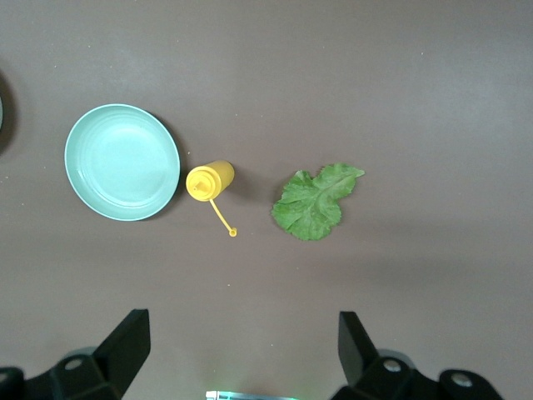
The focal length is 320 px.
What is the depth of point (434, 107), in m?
0.532
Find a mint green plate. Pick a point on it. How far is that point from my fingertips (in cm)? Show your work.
Where the fingertips would meet: at (247, 318), depth ≈ 16.4 cm
Mint green plate: at (122, 162), depth ≈ 56.3 cm
Forward = object depth − fingertip depth = 56.3 − 16.4 = 39.9 cm
Right of the fingertips ≈ -24.6 cm
Down from the fingertips ≈ -12.9 cm
Straight-line distance = √(forward² + right² + down²) = √(39.9² + (-24.6)² + (-12.9)²) = 48.6 cm
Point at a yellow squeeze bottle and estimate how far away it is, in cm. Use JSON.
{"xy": [208, 182], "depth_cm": 41.6}
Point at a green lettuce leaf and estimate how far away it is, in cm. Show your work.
Position in the image: (317, 202)
Edges: (294, 235), (335, 163)
Span in pixels = √((335 − 294)² + (235 − 163)²) = 83 px
Real span ≈ 14.5 cm
Depth = focal length × real span / span in pixels = 320 × 14.5 / 83 = 55.9 cm
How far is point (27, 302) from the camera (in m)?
0.634
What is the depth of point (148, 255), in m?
0.605
